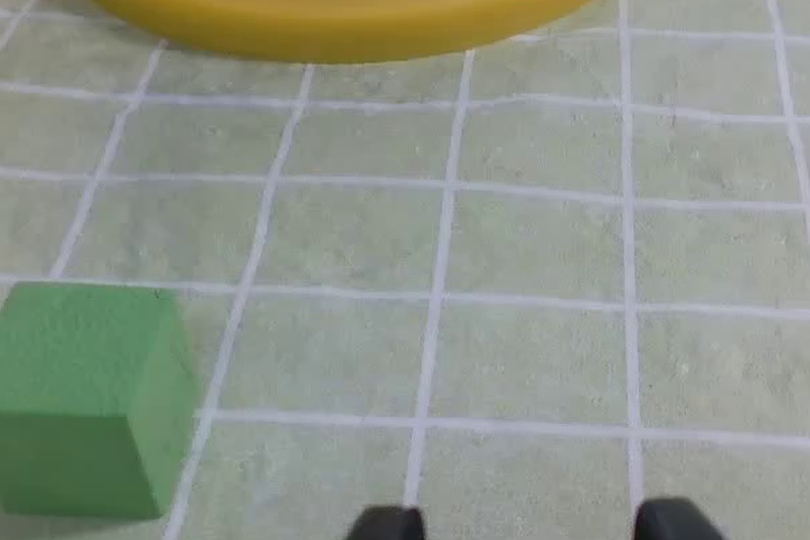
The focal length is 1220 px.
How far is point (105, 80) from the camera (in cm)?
37.3
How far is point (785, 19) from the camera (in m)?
0.397
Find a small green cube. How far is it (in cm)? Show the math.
Pixel: (76, 405)
Opposite edges: (71, 514), (81, 285)
Span in the image = sqrt((81 - 71)**2 + (514 - 285)**2) = 229 px
Real span ~ 4.8 cm
Distance = focal length * real span / span in the image = 1220 * 4.8 / 229 = 25.6 cm
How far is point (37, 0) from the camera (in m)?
0.405
